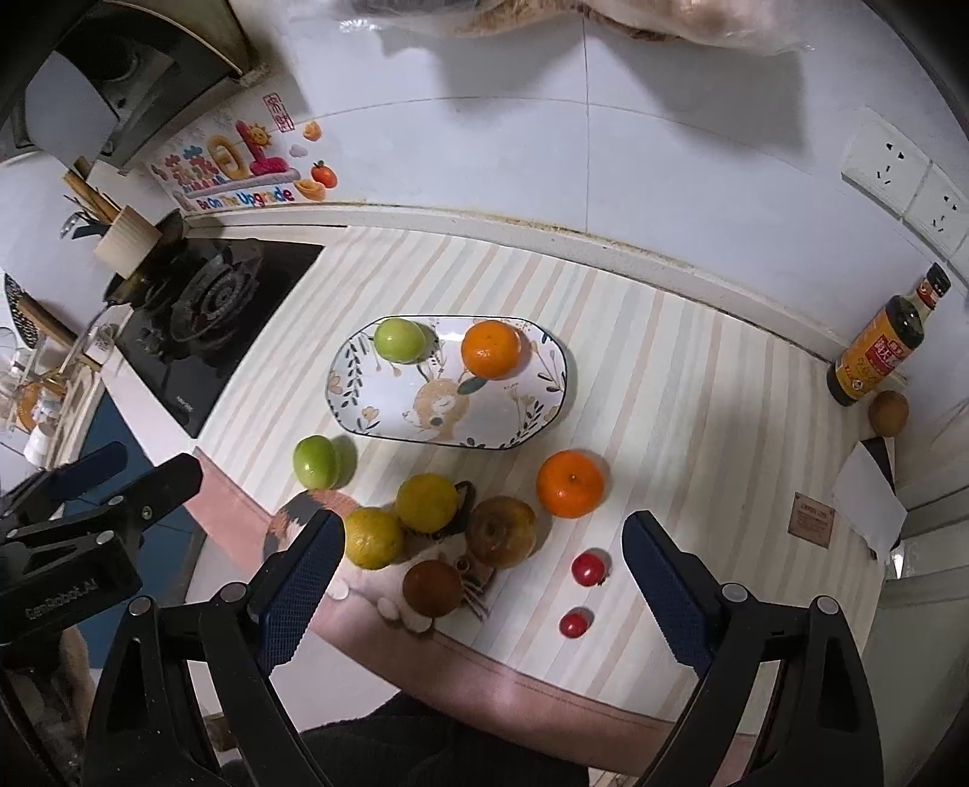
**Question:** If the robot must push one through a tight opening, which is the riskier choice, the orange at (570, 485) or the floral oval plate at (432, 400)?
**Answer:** the floral oval plate

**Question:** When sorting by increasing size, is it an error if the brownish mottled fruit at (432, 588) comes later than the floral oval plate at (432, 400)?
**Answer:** yes

